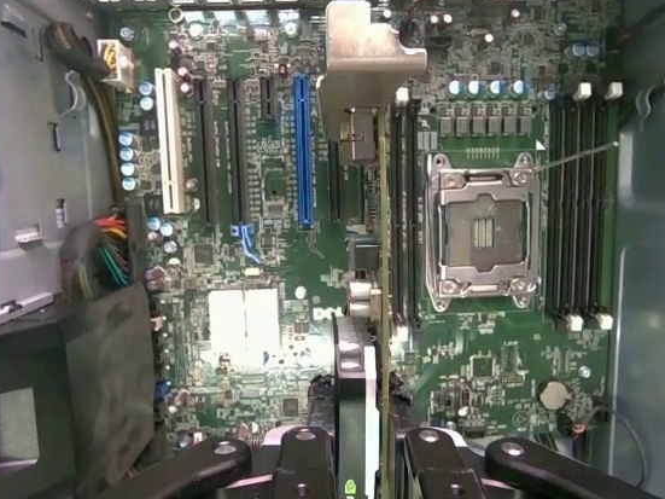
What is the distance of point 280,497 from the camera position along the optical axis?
8.1 centimetres

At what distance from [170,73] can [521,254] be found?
24.8 cm

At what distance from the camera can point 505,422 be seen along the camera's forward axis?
1.081 feet

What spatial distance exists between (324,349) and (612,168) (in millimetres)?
226

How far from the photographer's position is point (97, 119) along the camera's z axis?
286 millimetres

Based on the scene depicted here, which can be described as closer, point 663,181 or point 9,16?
point 9,16

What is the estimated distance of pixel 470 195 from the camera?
30.4 centimetres

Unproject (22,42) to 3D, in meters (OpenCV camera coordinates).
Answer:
(-0.141, -0.094, 0.215)

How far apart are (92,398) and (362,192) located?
18.8cm

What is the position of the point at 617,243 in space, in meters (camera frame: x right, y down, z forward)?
(0.191, -0.004, 0.314)

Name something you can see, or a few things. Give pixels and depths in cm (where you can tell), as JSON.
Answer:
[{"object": "processor socket", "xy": [482, 230], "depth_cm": 31.0}, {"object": "gpu", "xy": [365, 375], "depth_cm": 13.3}, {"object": "motherboard", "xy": [252, 236], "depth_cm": 30.6}, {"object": "silver bracket", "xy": [365, 61]}]

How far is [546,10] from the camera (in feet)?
0.978

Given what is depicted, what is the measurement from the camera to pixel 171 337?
312mm

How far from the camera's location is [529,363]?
325 mm

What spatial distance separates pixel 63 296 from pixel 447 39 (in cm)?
26.0

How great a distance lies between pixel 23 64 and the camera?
0.709ft

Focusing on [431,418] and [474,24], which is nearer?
[474,24]

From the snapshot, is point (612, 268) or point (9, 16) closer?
point (9, 16)
